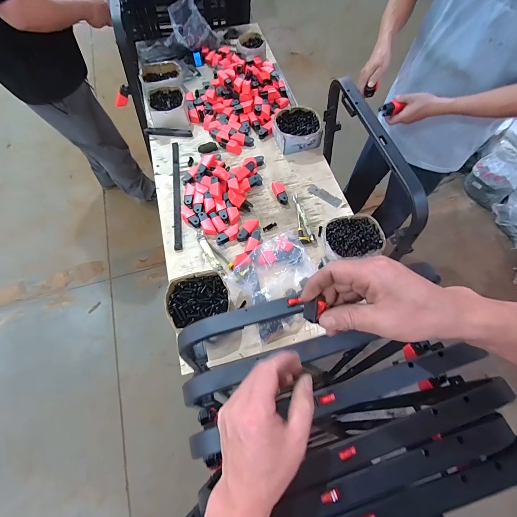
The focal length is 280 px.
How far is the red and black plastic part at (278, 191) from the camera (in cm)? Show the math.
Endpoints: (275, 181), (284, 205)
Actual size ≈ 8.4 cm
Size in the image = √((284 − 275)² + (205 − 181)²) = 26 px
Depth = focal length × actual size / size in the image = 280 × 8.4 / 26 = 90.5 cm
